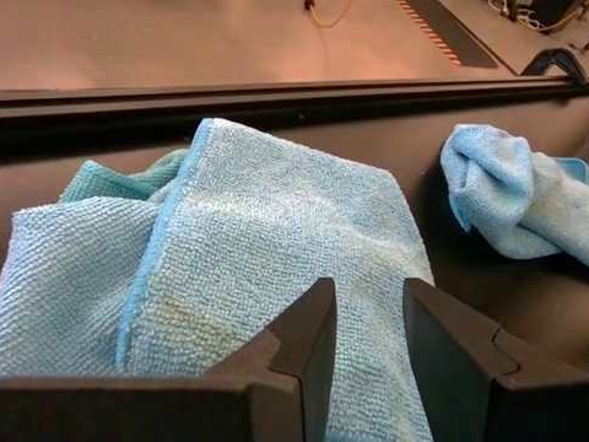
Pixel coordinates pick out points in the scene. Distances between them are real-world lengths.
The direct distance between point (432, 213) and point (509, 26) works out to 13 feet.
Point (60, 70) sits 5 feet from the camera.
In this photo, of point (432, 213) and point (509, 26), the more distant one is point (509, 26).
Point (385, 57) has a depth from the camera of 8 feet.
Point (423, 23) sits 9 feet from the camera.
